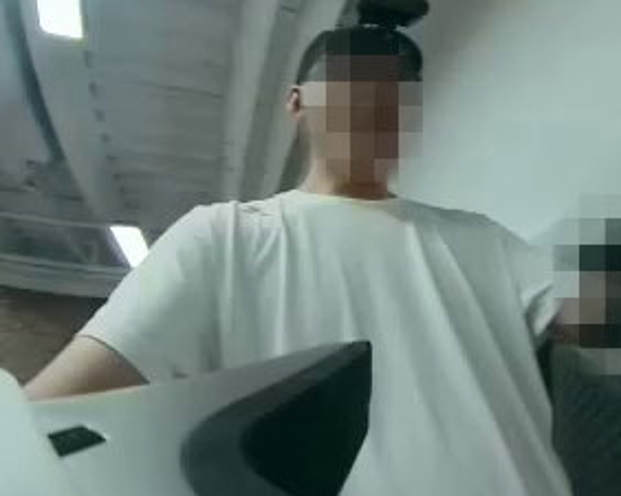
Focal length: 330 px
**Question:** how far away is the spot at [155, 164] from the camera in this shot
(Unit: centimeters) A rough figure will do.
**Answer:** 298 centimeters

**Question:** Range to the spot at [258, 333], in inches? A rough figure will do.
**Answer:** 13 inches

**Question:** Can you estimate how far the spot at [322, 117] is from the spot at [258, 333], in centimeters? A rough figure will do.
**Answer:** 24 centimeters

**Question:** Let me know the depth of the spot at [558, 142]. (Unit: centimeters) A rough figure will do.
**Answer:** 72 centimeters

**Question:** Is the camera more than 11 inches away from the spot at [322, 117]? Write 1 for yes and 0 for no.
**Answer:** 1

